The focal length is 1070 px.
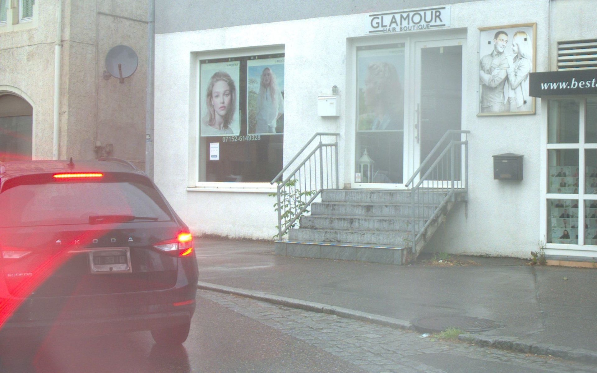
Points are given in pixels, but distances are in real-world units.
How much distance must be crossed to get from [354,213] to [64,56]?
321 inches

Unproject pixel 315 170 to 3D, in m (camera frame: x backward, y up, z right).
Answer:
(-17.07, 0.20, 0.30)

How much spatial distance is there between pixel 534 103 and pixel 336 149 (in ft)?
11.3

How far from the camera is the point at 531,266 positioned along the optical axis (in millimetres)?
14579

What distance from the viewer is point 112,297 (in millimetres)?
7244

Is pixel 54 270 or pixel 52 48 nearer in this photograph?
pixel 54 270

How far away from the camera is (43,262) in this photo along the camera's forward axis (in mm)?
7206

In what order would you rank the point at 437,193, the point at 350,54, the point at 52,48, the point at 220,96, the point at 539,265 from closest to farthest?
the point at 539,265 → the point at 437,193 → the point at 350,54 → the point at 220,96 → the point at 52,48

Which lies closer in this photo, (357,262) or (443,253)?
(357,262)

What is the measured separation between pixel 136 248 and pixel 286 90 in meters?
10.7

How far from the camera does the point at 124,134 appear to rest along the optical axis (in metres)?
22.1

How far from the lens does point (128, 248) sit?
7313 millimetres

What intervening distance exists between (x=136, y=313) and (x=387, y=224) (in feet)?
26.2

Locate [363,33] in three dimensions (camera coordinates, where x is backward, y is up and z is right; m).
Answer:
(-16.55, 2.31, 1.05)

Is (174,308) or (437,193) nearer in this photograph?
(174,308)

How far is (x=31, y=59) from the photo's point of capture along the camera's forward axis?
21.9 meters

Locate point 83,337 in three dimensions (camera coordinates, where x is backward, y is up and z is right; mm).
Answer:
(-7330, -1059, -1468)

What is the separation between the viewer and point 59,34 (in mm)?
21326

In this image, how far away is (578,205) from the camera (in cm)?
1438

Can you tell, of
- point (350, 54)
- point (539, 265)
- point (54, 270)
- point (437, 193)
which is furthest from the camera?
point (350, 54)

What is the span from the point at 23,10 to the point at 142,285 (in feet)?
53.0

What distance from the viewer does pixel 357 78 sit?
54.9ft

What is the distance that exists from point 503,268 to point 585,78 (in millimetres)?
2894
